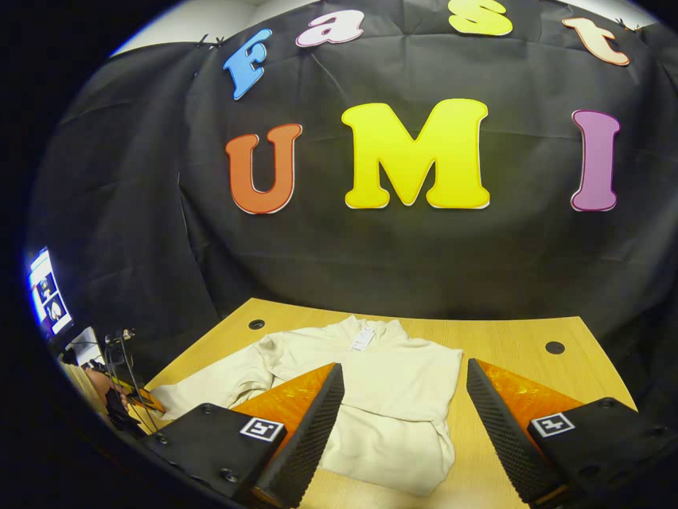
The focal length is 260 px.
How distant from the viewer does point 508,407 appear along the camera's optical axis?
7.3 centimetres

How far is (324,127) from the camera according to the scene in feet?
2.065

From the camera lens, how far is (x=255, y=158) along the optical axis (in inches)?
29.51

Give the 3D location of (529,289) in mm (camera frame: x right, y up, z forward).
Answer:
(532, -119, 569)

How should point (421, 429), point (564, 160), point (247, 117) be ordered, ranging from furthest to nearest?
point (247, 117), point (564, 160), point (421, 429)

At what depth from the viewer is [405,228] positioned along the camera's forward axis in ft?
2.126

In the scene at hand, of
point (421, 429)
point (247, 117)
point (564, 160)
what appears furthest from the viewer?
point (247, 117)

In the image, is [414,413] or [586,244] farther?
[586,244]

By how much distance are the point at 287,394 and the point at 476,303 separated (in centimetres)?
69.3

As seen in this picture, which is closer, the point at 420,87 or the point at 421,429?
the point at 421,429

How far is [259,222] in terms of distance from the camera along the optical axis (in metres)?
0.836

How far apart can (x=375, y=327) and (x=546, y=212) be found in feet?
1.934

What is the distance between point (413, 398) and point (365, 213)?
0.525 m

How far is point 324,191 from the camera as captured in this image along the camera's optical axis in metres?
0.700

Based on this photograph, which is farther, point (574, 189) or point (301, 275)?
point (301, 275)

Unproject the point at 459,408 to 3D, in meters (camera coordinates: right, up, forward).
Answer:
(0.209, -0.347, 0.372)

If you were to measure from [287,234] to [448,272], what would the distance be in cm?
50.5

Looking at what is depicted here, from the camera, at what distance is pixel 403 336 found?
62.7 centimetres

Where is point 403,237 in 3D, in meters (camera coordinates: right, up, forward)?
(0.169, 0.051, 0.660)

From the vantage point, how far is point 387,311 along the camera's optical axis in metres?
0.773

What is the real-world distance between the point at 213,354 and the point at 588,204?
1.145 metres

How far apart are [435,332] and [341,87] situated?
827mm

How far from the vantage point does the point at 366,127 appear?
1.918 feet
